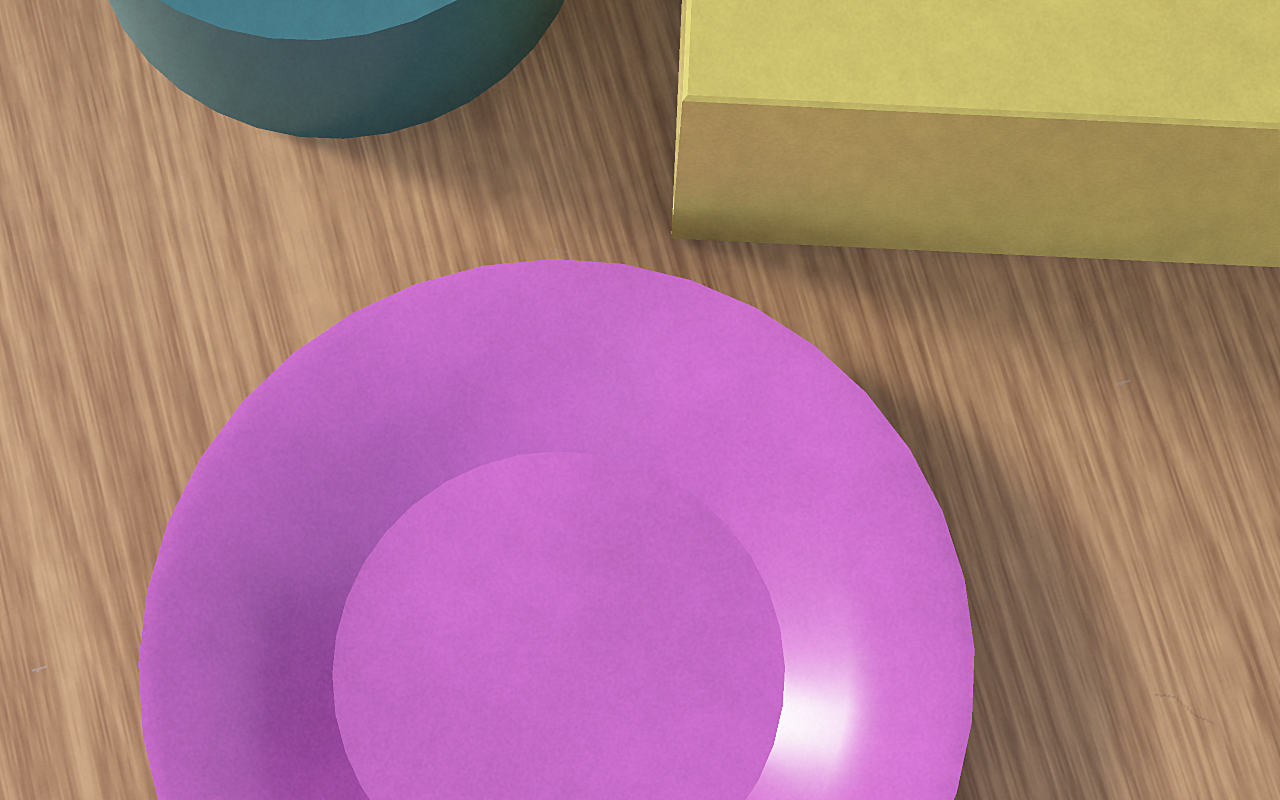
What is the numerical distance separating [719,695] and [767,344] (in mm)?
64

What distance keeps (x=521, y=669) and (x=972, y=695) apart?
0.265 feet

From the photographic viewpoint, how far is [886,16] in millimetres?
439

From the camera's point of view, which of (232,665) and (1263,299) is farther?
(1263,299)

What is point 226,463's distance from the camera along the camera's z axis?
47.2 cm

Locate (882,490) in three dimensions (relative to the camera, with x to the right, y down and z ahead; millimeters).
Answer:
(43, 16, 474)

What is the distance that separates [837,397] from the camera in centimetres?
47.6

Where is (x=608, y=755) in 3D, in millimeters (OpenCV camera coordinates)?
(-6, 63, 474)

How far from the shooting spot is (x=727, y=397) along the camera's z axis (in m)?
0.482

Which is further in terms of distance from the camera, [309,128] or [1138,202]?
[309,128]

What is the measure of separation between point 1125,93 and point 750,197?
7.5 centimetres

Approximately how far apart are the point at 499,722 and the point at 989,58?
0.478 feet

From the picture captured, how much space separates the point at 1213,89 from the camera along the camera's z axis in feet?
1.431

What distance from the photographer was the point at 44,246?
1.646ft

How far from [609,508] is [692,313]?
39mm

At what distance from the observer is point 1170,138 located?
1.448ft

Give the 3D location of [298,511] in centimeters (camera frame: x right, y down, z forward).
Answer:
(-6.1, 2.0, 47.7)

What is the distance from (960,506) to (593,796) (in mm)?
87

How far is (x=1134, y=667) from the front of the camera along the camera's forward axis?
0.483 meters

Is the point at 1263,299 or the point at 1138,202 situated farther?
the point at 1263,299

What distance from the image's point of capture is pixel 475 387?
1.588ft
